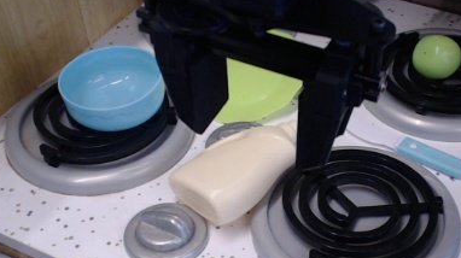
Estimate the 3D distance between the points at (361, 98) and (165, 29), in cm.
7.7
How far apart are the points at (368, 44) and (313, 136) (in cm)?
4.7
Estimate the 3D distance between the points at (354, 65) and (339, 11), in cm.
1.9
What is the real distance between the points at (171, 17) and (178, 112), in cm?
4.4
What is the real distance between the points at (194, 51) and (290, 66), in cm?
4.2
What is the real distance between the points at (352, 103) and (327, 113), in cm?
2.7
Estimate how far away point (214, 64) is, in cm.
31.0
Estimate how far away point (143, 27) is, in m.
0.289
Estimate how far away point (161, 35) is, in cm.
27.4
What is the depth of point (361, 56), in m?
0.266
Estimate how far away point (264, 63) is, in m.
0.276
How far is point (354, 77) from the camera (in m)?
0.262
